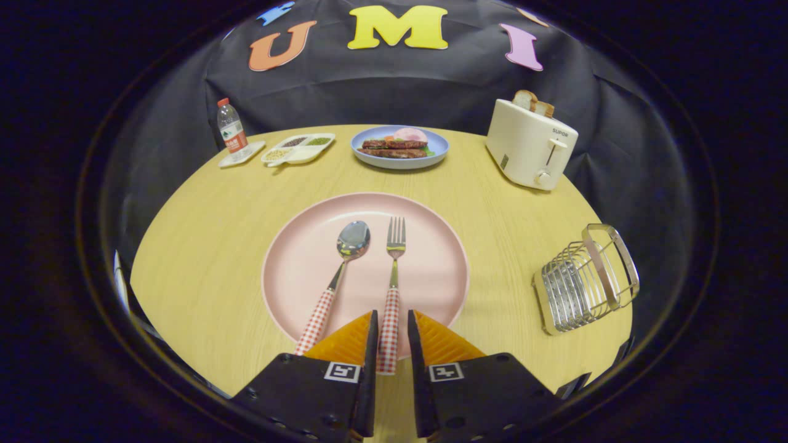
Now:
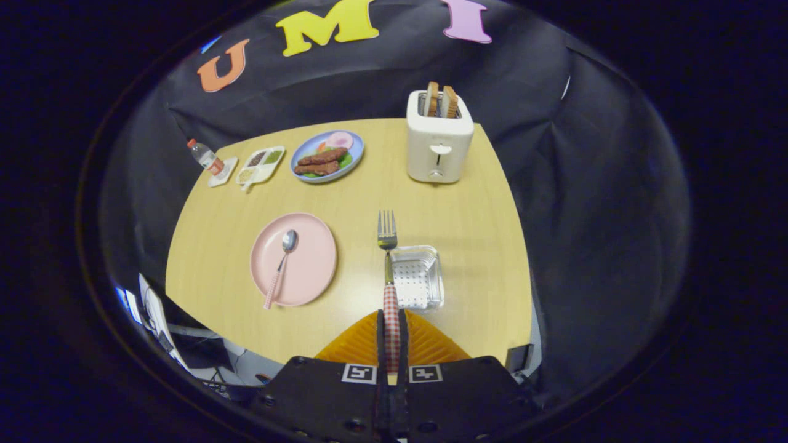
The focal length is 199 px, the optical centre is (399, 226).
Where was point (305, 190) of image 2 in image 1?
[372, 176]
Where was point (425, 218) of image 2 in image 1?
[540, 222]
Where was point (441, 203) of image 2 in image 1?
[546, 209]
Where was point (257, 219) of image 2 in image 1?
[284, 204]
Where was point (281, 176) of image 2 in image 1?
[331, 159]
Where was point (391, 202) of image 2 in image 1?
[499, 201]
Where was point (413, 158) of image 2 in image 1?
[521, 155]
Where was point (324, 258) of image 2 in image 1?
[431, 268]
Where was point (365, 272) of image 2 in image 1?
[504, 289]
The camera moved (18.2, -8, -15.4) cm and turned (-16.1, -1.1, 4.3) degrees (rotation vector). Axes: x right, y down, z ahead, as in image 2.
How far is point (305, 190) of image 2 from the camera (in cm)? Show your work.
Same point in image 1: (372, 176)
Lens distortion: too large to triangulate
Depth ≈ 44.5 cm
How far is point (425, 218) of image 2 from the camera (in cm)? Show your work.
Same point in image 1: (540, 222)
Lens distortion: too large to triangulate
Depth ≈ 40.2 cm
